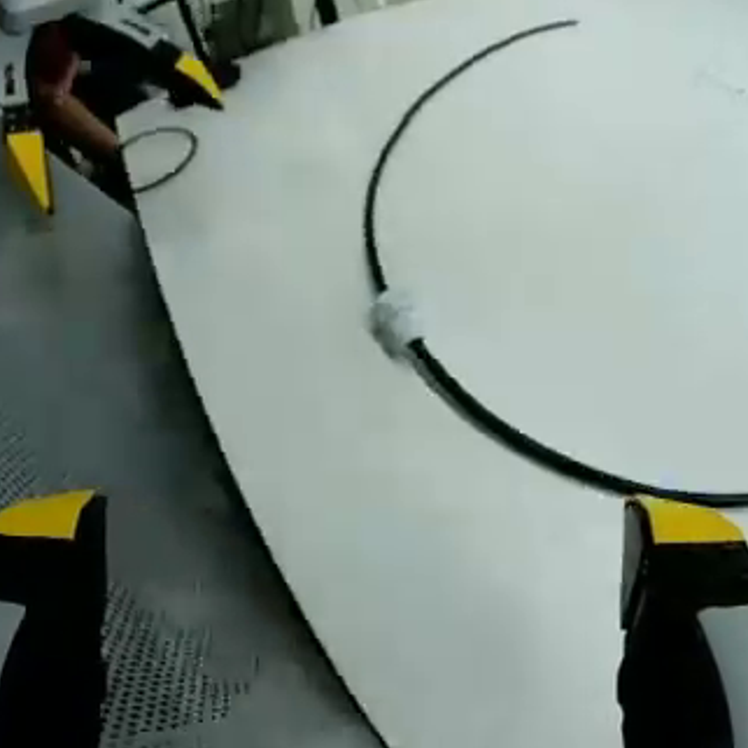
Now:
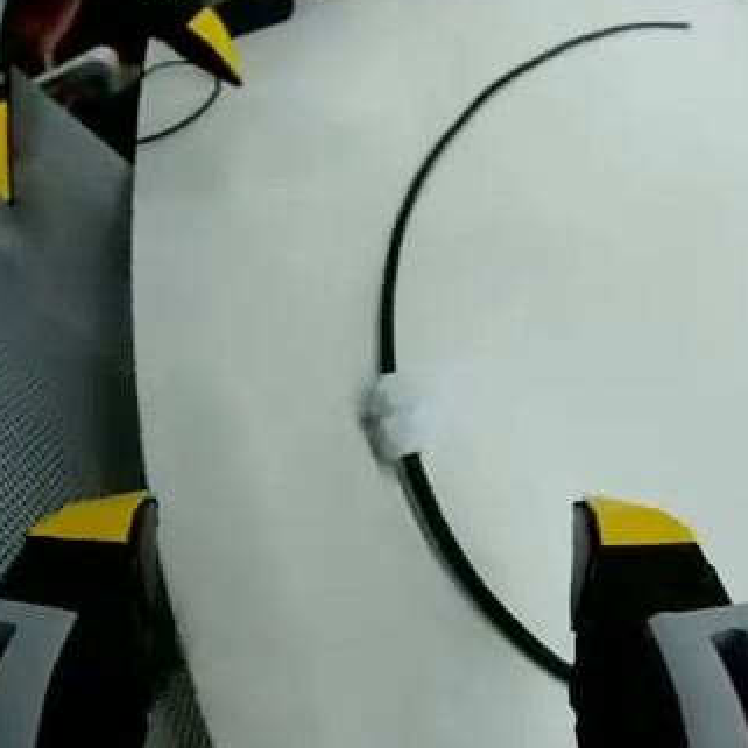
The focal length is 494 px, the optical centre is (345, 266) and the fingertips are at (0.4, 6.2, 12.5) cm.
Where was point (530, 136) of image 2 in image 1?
[456, 138]
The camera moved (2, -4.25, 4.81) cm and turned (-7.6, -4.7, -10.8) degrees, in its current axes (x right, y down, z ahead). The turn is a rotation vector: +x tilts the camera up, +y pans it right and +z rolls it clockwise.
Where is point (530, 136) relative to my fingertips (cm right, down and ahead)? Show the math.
Same point in image 1: (456, 138)
Lens distortion: too large to triangulate
Estimated depth: about 30.5 cm
Right of the camera: about 12.3 cm
Down from the camera: about -8.7 cm
Offset = (right, down, depth) - fingertips = (12.3, -8.7, 30.5) - (0.4, 6.2, 12.5) = (11.9, -14.9, 18.0) cm
Is that point where the fingertips would close? no
